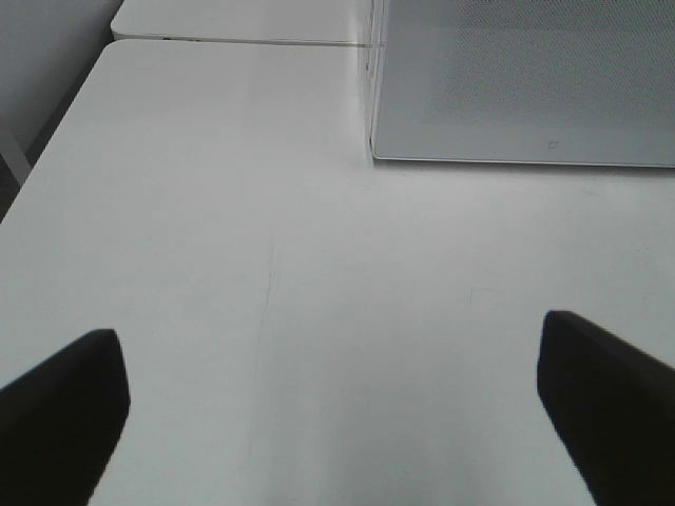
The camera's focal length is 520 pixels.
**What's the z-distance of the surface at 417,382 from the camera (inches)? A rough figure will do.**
Around 15 inches.

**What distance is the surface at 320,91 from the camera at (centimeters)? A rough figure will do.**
Maybe 63 centimeters.

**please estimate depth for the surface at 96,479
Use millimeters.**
It's 108 millimeters away.

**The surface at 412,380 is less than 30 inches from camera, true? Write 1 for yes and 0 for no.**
1

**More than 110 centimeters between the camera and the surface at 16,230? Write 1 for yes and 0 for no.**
0

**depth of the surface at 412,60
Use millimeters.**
Looks like 437 millimeters.

